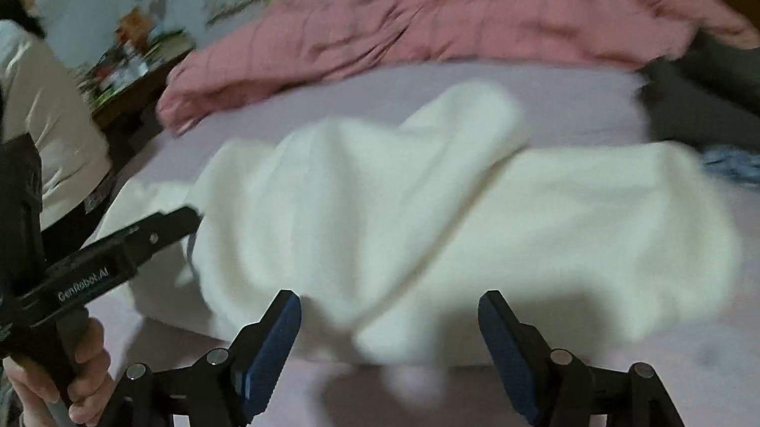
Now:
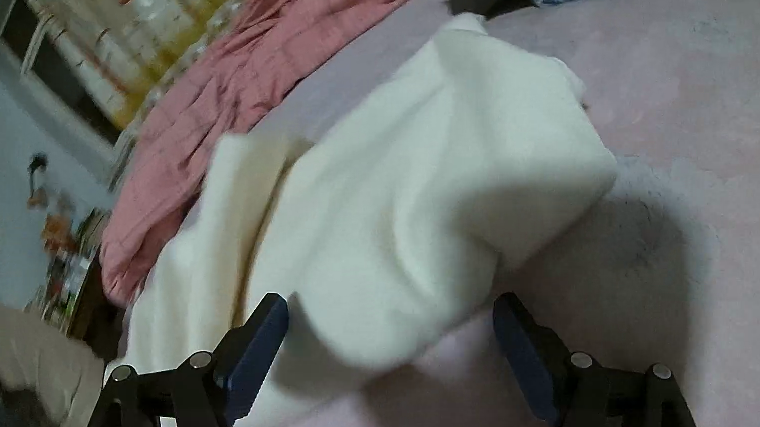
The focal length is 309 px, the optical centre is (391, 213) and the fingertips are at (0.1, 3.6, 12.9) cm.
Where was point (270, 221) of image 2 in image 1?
[488, 192]
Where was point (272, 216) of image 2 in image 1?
[490, 189]
